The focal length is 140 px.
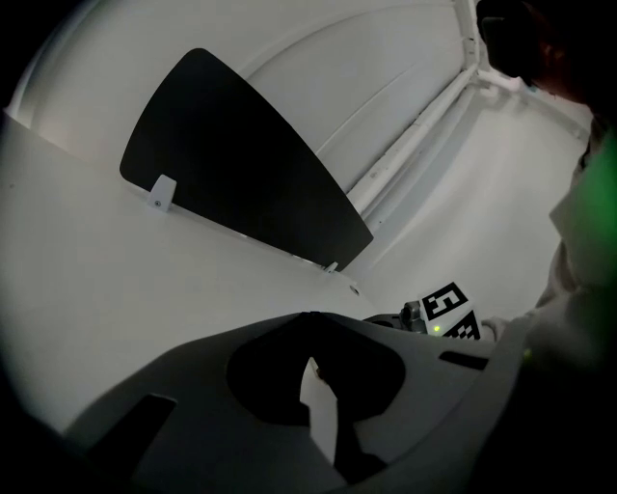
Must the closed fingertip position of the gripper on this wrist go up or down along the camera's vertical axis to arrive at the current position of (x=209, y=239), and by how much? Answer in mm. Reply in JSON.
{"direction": "up", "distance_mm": 64}

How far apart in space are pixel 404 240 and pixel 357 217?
56.6 cm

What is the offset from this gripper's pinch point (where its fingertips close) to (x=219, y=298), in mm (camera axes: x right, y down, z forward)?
(-138, 24, 76)

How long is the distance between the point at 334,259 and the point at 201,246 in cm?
48.3

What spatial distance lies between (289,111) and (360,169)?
14.22 inches

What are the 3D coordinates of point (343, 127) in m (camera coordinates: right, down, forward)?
(0.116, -0.390, 0.399)

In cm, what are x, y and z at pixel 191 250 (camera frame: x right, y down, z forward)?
(-19.5, 0.8, 20.4)

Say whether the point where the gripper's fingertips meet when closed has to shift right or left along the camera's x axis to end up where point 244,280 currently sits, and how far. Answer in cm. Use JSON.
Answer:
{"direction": "left", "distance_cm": 12.7}

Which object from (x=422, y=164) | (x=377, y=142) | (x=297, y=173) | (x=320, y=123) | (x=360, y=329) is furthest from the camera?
(x=422, y=164)

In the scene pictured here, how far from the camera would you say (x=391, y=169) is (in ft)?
1.612

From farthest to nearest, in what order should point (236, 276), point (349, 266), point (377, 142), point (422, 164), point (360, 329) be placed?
point (349, 266)
point (422, 164)
point (377, 142)
point (236, 276)
point (360, 329)

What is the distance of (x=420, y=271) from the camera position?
746 millimetres

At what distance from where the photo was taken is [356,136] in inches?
17.29

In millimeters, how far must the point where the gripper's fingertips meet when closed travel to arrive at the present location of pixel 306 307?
239

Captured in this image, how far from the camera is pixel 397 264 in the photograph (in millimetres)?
833

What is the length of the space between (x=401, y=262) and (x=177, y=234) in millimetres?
1028

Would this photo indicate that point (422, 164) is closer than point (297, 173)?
No

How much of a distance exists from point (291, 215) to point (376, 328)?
33.0 cm

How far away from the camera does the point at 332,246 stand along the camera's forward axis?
0.534 meters

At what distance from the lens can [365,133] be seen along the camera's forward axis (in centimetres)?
44.7

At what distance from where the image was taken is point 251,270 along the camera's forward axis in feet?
0.940

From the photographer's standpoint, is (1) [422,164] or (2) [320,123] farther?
(1) [422,164]

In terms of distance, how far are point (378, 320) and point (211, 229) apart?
0.370m

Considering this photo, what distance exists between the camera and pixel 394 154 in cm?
48.8

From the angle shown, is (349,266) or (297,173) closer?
(297,173)

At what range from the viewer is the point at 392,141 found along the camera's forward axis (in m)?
0.525

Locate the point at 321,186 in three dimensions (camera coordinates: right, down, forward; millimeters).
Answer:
(32, -146, 345)
